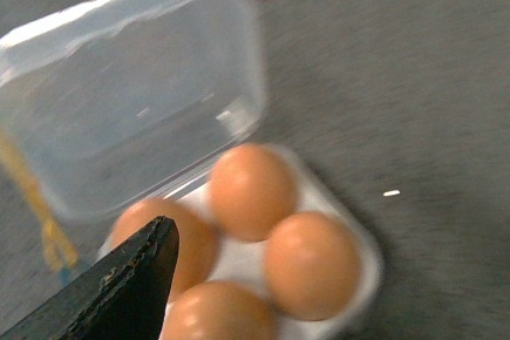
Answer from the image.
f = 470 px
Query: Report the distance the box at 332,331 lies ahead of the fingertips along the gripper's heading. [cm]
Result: Around 4.3 cm.
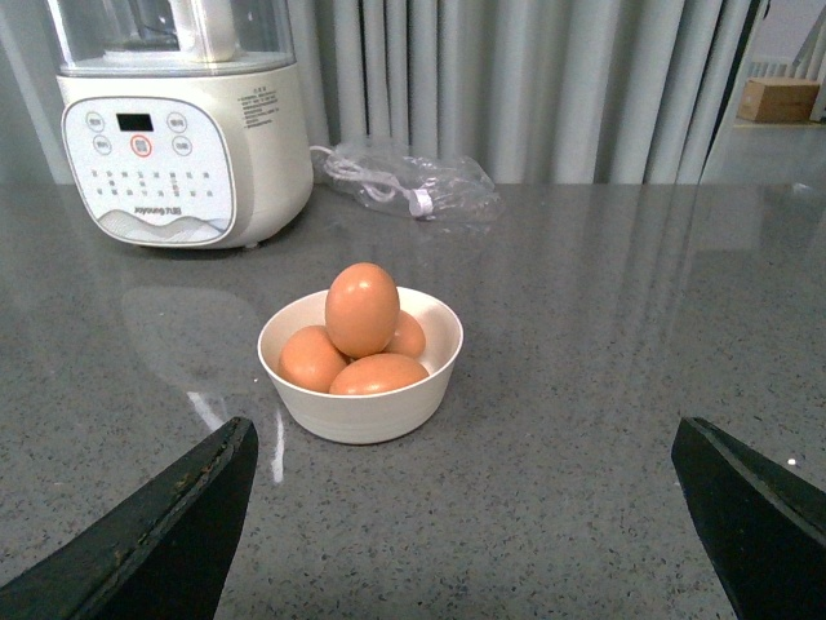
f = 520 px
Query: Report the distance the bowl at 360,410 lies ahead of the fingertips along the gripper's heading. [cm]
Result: Around 12.4 cm.
